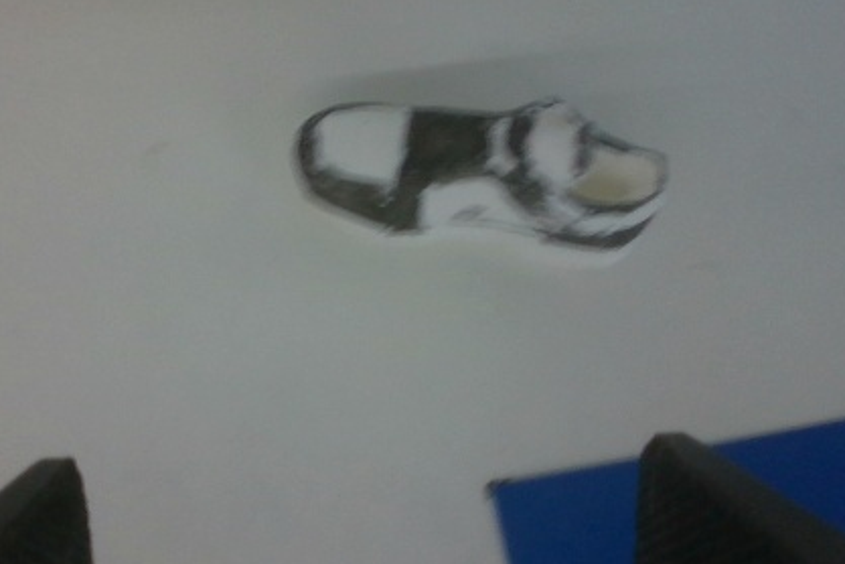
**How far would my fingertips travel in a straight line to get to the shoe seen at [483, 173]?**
28.2 cm

